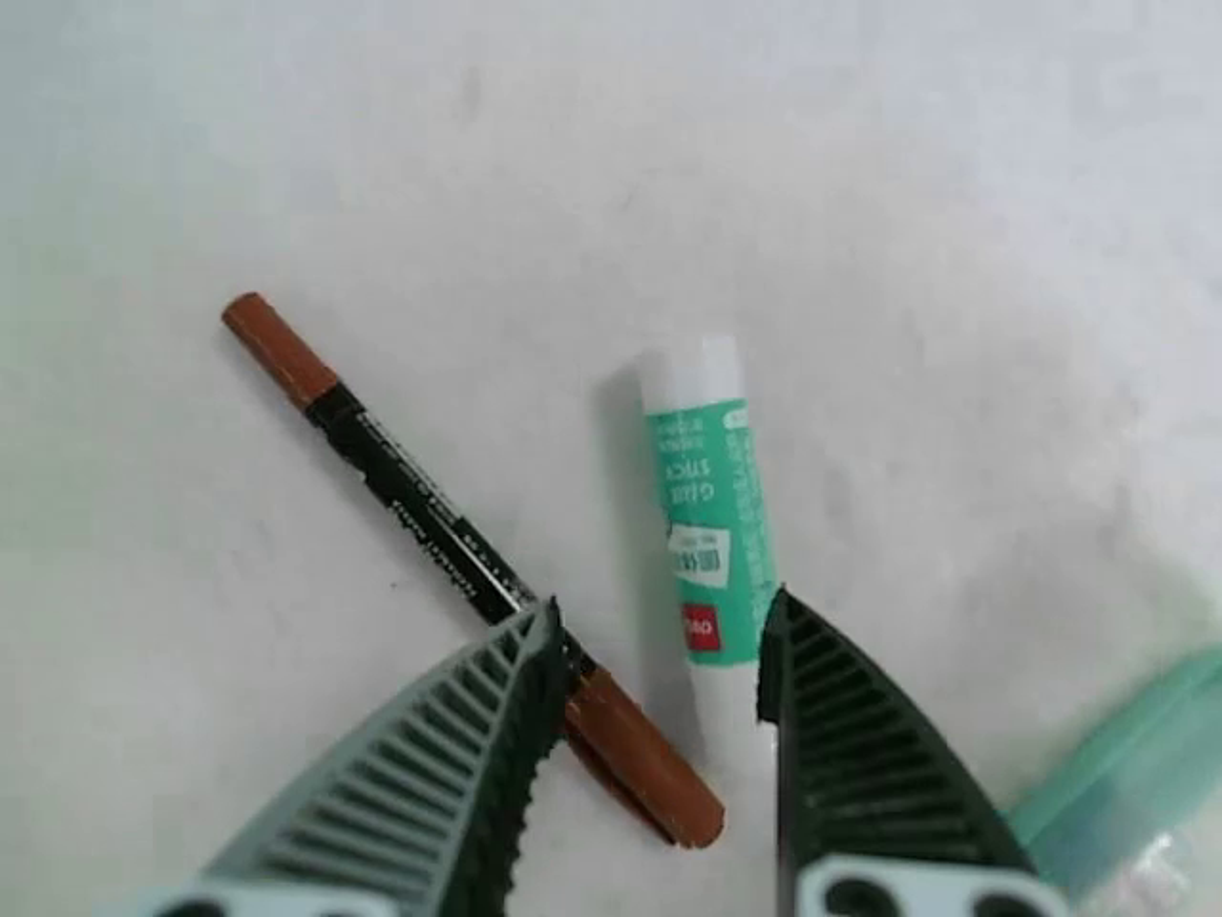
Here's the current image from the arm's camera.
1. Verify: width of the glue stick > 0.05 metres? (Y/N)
N
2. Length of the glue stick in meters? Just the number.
0.095
